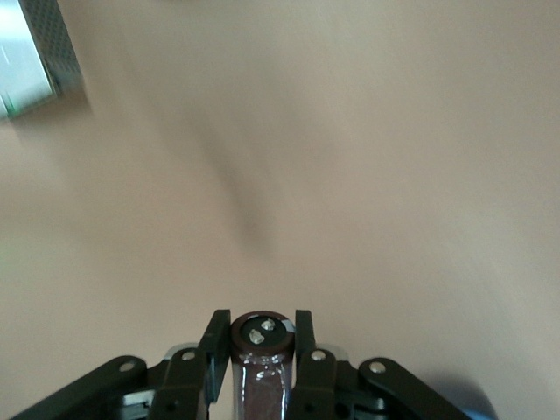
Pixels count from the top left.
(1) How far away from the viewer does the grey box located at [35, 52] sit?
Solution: Roughly 26.8 centimetres from the viewpoint.
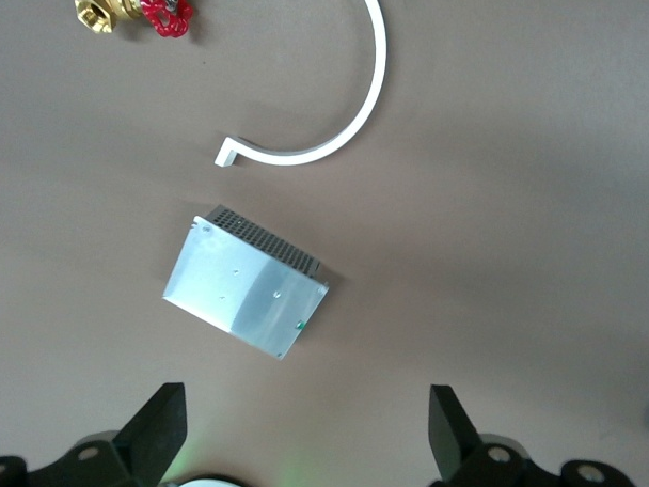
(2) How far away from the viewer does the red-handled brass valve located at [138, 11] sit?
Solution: Roughly 30.4 centimetres from the viewpoint.
